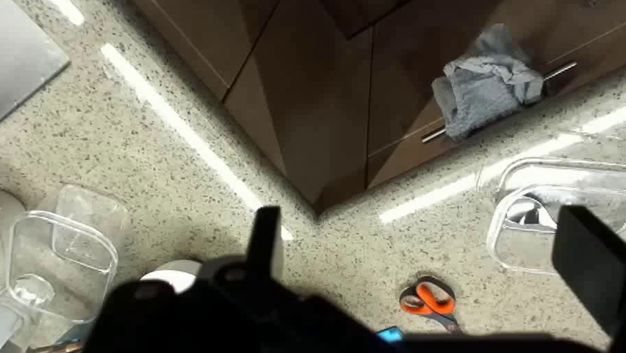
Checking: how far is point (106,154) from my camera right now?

~634 millimeters

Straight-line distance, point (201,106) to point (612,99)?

~441 millimeters

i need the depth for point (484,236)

~641 millimeters

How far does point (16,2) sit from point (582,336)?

~831 millimeters

